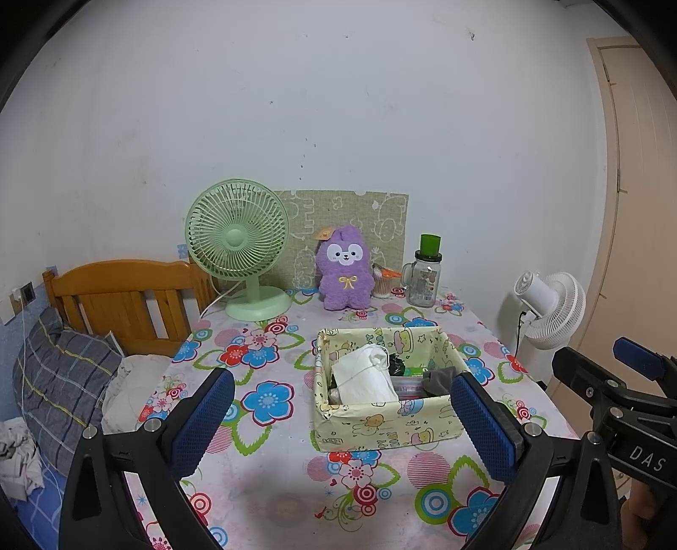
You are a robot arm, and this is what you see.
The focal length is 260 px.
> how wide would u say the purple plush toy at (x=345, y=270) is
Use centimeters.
roughly 12.5 cm
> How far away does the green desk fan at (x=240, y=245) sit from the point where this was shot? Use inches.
roughly 18.2 in
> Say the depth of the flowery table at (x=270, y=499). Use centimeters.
roughly 22.0 cm
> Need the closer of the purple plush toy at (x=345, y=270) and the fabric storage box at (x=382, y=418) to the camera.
the fabric storage box
